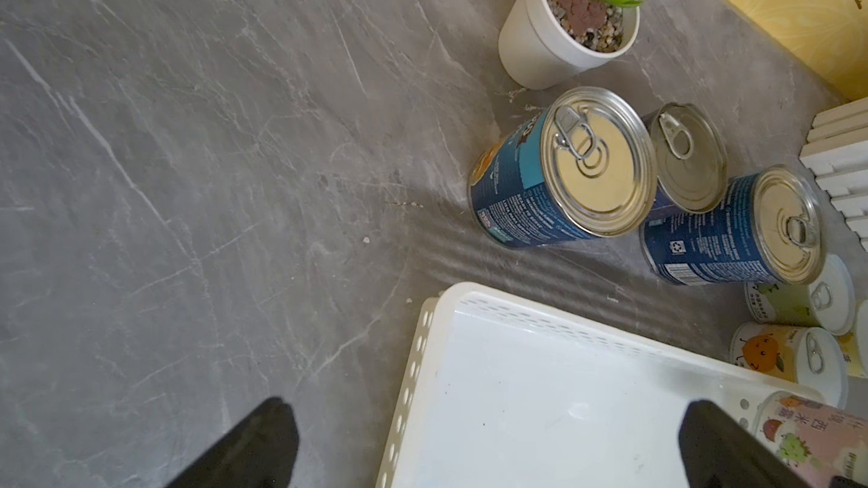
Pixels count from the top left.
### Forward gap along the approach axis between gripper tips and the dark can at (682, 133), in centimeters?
That'd be 20.5 cm.

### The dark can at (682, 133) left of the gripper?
No

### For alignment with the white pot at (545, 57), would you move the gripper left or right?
Easy: right.

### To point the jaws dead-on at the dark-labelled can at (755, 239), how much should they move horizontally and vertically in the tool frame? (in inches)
It's 7.7 in to the right and 2.8 in down in the gripper's frame.

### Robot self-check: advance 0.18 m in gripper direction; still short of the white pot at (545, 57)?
Yes

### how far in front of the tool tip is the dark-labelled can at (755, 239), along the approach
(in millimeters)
180 mm.

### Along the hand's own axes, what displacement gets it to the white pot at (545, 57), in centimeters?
The TCP reaches the white pot at (545, 57) after a tool-frame translation of 4.9 cm to the right, 3.4 cm up and 25.5 cm forward.

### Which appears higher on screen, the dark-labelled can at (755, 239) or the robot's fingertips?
In the shot, the dark-labelled can at (755, 239) appears higher than the robot's fingertips.

